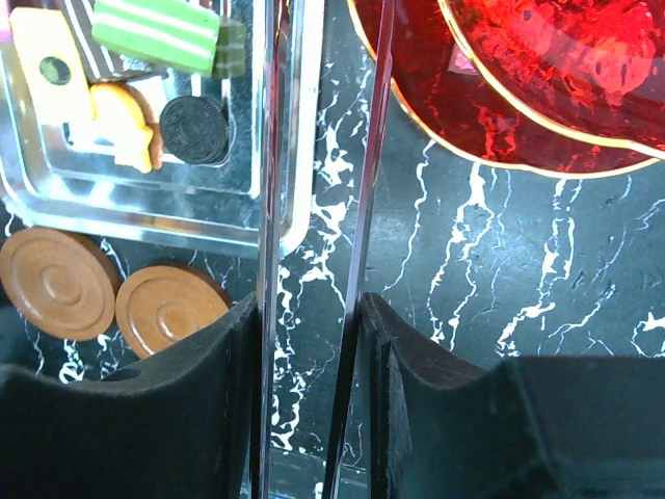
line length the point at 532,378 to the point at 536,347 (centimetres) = 31.1
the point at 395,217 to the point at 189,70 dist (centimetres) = 16.3
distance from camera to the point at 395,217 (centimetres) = 28.9
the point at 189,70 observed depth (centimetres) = 24.8
